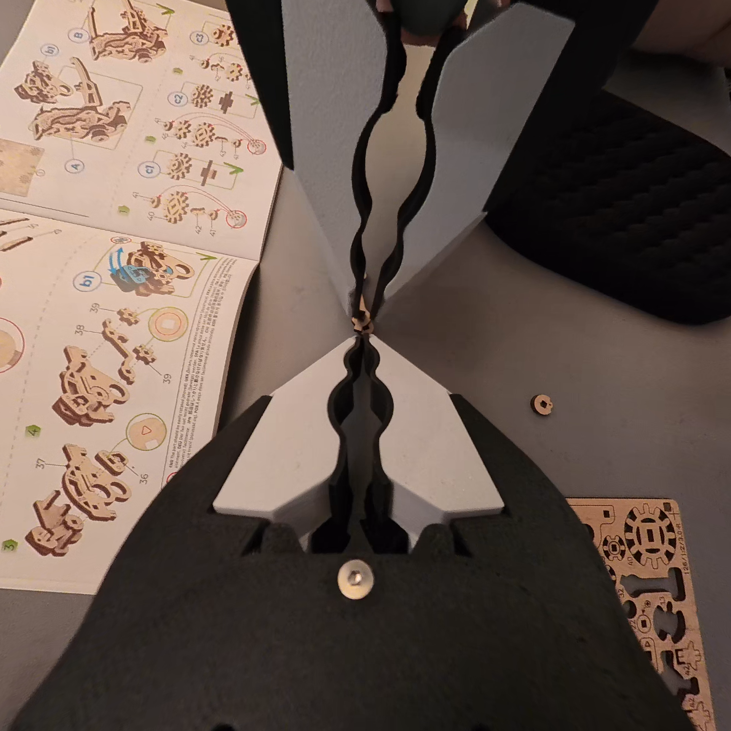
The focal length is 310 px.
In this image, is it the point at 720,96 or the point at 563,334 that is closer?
the point at 563,334

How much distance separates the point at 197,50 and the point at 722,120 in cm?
37.3

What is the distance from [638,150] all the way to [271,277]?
0.767ft

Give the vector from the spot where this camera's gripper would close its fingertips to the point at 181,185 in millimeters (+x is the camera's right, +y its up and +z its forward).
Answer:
(-92, 77, 2)

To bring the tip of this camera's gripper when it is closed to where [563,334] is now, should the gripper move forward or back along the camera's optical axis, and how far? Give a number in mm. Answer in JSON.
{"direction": "forward", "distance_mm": 24}

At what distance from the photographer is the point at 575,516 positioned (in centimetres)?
6.3

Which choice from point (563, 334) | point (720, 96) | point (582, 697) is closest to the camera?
point (582, 697)

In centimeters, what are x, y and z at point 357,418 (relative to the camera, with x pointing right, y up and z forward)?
(-0.4, -2.6, 14.9)

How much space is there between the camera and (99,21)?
0.546 ft

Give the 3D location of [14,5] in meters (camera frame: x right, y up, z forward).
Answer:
(-0.184, 0.189, 0.161)

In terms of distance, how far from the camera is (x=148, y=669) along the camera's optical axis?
0.041 meters

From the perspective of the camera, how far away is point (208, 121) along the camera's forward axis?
16.6 centimetres

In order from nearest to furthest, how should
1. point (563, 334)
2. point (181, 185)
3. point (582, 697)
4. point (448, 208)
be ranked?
point (582, 697) → point (448, 208) → point (181, 185) → point (563, 334)

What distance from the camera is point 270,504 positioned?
0.065 metres

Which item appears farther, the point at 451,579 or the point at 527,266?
the point at 527,266

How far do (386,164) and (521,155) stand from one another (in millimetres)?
118

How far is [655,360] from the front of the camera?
0.183m

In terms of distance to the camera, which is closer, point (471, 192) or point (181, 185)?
point (471, 192)

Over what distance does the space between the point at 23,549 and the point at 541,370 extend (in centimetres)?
24.2

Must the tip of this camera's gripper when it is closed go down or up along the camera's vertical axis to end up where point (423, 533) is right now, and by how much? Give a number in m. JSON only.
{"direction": "down", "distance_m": 0.047}

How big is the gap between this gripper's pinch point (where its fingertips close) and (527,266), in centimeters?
11.0

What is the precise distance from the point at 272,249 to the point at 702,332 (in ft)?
0.868

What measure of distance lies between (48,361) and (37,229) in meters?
0.063

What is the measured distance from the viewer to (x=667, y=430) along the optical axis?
0.174 m

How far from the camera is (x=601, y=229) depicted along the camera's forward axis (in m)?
0.171

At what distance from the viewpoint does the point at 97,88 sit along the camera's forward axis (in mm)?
159

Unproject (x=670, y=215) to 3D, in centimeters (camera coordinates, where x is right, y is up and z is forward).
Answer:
(18.0, 8.9, 18.2)
